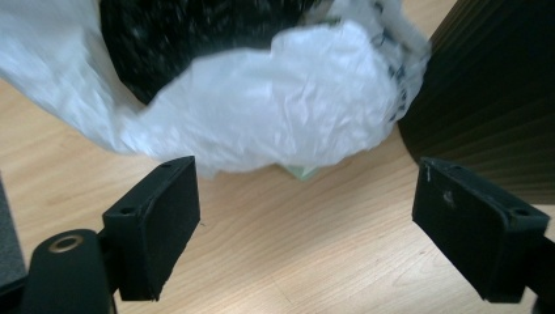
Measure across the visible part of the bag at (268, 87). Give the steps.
Physical size: about 26.5 cm
Edges: (16, 87), (419, 87)
Apparent size = 419 - 16 = 403 px
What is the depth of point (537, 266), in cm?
6.4
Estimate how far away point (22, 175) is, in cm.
30.1
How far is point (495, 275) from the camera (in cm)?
6.8
